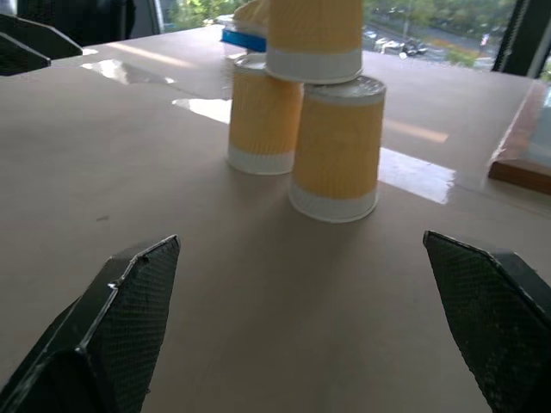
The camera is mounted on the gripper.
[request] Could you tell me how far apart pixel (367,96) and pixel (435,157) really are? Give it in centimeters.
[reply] 14.9 centimeters
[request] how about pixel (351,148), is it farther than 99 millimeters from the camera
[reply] yep
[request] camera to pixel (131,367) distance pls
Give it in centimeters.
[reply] 6.9 centimeters
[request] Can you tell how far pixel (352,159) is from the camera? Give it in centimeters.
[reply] 22.0 centimeters
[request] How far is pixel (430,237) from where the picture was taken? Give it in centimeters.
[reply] 9.8 centimeters
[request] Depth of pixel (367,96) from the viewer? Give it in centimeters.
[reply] 20.3 centimeters
